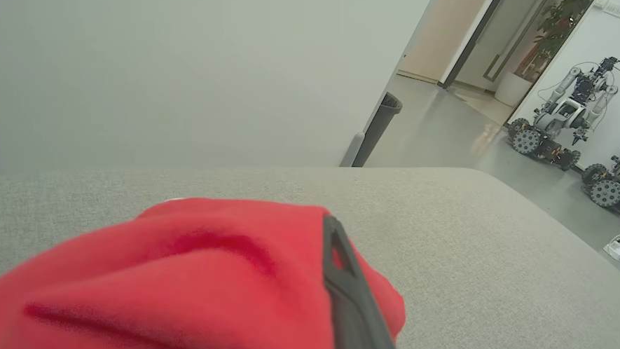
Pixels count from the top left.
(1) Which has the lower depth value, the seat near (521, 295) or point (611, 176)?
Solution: The seat near (521, 295) is closer.
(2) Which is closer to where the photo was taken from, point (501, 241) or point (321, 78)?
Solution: It looks like point (501, 241) is nearer.
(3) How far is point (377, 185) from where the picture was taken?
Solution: Point (377, 185) sits about 56 cm away.
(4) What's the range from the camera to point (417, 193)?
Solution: Around 59 cm.
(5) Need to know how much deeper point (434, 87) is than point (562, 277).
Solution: Point (434, 87) sits 317 cm further back.
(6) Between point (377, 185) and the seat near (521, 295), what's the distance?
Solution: Just about 25 cm.
